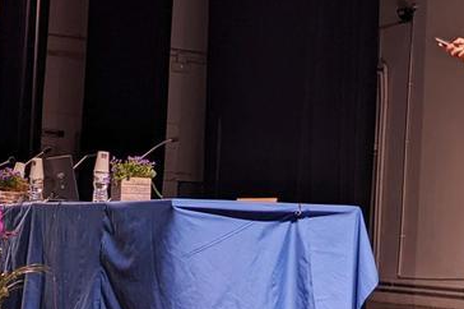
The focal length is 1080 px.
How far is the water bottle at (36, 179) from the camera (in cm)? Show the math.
Edge pixels: (37, 157), (36, 201)
Actual size ~ 16.5 cm
Apparent size = sqrt((37 - 36)**2 + (201 - 157)**2) = 44 px
Distance = focal length * actual size / apparent size = 1080 * 16.5 / 44 = 405.0 cm
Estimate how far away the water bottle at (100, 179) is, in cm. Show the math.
Edge pixels: (102, 150), (100, 201)
Actual size ~ 17.3 cm
Apparent size = sqrt((102 - 100)**2 + (201 - 150)**2) = 51 px
Distance = focal length * actual size / apparent size = 1080 * 17.3 / 51 = 366.4 cm
